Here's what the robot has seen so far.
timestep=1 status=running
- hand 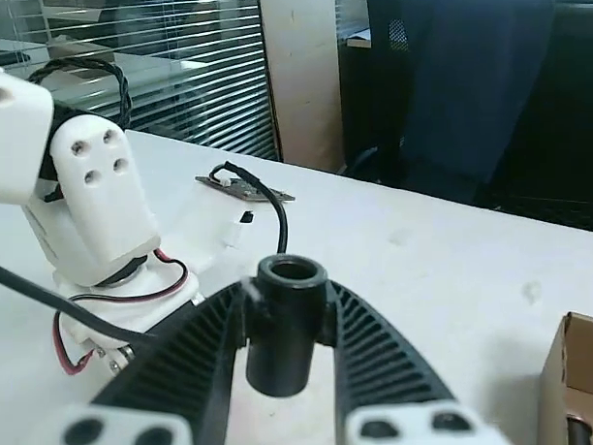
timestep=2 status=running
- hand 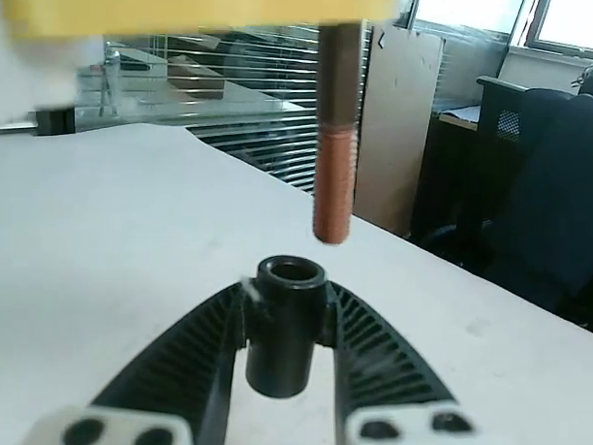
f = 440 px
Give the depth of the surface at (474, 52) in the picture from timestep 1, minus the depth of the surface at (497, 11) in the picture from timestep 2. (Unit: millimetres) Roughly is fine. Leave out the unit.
-1106

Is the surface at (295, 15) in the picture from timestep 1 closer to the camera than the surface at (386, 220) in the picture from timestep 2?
Yep

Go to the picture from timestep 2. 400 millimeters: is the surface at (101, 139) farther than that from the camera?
Yep

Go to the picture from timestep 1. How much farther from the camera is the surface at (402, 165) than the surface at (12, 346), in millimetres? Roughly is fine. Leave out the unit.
220

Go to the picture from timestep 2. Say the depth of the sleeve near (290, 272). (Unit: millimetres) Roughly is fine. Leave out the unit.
138

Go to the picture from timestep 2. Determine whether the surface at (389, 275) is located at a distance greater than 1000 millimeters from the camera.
Nope

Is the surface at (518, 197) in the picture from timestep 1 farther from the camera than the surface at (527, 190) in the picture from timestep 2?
Yep

